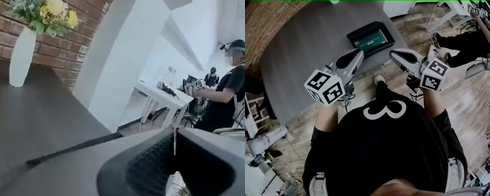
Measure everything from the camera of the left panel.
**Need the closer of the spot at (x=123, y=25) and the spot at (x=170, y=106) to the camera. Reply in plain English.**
Weighing the spot at (x=123, y=25) against the spot at (x=170, y=106) for camera distance, the nearer is the spot at (x=123, y=25).

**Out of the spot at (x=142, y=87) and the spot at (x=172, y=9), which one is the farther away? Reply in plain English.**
Out of the spot at (x=142, y=87) and the spot at (x=172, y=9), the one further from the camera is the spot at (x=142, y=87).

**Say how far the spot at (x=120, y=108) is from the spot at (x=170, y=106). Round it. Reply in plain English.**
In the real scene, the spot at (x=120, y=108) and the spot at (x=170, y=106) are separated by 18 inches, point to point.

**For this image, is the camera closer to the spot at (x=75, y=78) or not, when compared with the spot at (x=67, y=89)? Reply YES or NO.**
NO

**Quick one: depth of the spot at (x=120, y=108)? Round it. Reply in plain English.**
The camera sees the spot at (x=120, y=108) at a depth of 46 inches.

